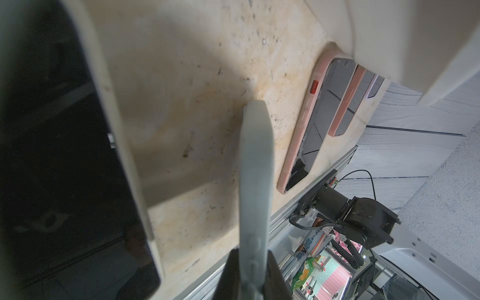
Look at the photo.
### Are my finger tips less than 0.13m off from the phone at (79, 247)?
Yes

